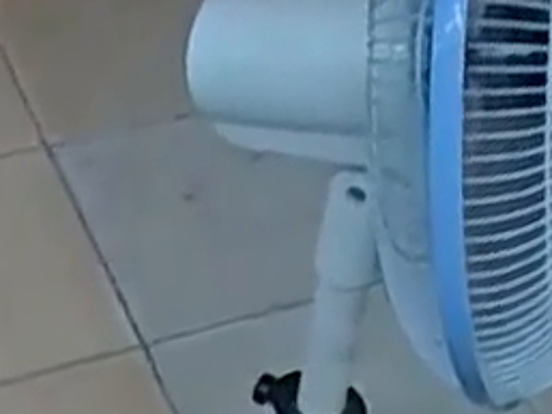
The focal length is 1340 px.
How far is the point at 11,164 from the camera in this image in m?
1.800

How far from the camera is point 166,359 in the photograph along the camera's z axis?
5.625 feet

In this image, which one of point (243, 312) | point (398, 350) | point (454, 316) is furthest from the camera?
point (243, 312)

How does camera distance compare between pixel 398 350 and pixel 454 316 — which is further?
pixel 398 350

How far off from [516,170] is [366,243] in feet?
1.007

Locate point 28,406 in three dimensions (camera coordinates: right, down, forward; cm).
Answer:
(-29.1, 23.5, 157.8)

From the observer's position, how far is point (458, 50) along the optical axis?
2.219 feet

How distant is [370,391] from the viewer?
4.907ft

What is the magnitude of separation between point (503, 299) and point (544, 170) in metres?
0.085

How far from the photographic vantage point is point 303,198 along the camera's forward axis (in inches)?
65.32

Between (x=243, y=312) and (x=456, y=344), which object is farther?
(x=243, y=312)

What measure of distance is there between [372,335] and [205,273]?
34.9 centimetres

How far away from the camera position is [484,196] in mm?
683

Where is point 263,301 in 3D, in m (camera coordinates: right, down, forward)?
(-0.016, 0.118, 1.679)

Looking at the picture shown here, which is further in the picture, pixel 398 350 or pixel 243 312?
pixel 243 312

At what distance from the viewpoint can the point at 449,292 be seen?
0.691m

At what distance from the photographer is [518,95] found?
66.5cm

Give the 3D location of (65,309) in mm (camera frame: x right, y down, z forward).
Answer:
(-257, 126, 1638)

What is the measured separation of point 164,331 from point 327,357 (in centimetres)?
64.6

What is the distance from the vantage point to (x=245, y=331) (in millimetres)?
1695

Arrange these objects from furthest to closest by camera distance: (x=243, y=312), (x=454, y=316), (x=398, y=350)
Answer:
(x=243, y=312) > (x=398, y=350) > (x=454, y=316)

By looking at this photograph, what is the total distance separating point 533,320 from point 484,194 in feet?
0.384

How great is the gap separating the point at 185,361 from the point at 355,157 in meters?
0.851
